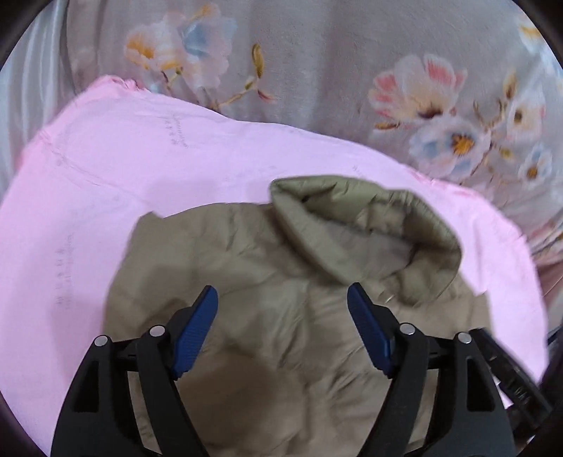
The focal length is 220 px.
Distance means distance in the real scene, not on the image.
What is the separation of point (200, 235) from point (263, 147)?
0.702 ft

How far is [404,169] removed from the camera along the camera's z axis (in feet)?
1.358

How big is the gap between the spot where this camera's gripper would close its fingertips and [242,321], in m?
0.060

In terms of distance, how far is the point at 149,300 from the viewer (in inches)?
5.91

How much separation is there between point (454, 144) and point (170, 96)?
2.162 feet

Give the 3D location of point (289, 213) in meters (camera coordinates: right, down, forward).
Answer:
(0.008, -0.014, 0.201)

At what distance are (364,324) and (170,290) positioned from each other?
0.152 meters

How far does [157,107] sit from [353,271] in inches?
17.11

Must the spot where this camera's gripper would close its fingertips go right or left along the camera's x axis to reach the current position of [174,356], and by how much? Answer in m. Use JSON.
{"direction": "left", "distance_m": 0.039}

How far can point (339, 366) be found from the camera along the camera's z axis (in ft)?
0.493

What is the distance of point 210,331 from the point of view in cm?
15.1

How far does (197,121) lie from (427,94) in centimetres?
44.4

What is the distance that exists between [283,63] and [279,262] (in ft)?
1.118

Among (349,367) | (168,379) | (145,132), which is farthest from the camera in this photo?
(145,132)

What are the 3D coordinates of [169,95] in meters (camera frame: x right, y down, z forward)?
(-0.256, -0.304, 0.376)

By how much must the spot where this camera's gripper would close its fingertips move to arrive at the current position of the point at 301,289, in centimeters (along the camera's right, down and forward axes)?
(1.9, 2.1, 6.4)

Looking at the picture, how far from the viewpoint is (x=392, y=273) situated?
0.782 ft

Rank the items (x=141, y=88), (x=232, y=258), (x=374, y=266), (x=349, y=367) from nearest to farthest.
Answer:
(x=349, y=367)
(x=232, y=258)
(x=374, y=266)
(x=141, y=88)

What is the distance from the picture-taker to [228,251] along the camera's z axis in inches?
8.06

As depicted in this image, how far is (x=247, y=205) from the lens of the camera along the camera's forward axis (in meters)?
0.246

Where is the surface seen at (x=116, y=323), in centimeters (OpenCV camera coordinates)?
(-13.7, 7.8, 12.8)

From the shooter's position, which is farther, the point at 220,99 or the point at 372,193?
the point at 220,99

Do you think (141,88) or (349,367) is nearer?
(349,367)

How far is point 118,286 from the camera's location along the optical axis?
0.484ft

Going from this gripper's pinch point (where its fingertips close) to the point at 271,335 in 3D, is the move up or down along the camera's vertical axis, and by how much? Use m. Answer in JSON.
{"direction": "down", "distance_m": 0.051}

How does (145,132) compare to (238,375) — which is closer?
(238,375)

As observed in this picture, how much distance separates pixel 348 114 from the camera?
1.225 feet
